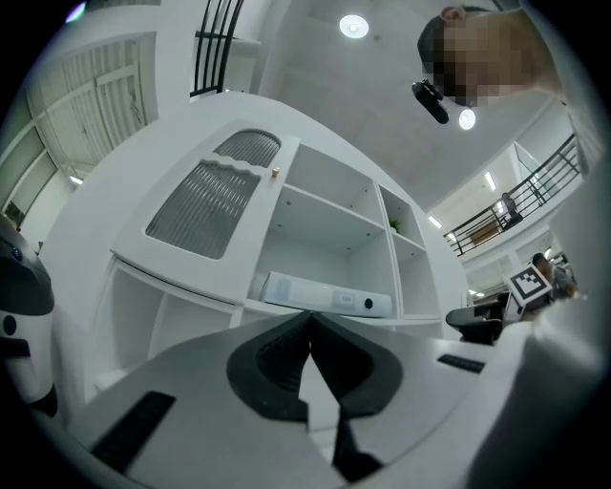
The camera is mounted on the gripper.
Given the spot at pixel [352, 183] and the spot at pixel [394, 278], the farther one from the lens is the spot at pixel [352, 183].
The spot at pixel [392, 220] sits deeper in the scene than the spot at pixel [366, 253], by 24.8cm.
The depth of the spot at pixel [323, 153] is 56.3cm.
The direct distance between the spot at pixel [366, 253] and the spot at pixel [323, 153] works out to 46.2cm.
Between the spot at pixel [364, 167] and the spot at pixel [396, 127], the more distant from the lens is the spot at pixel [396, 127].
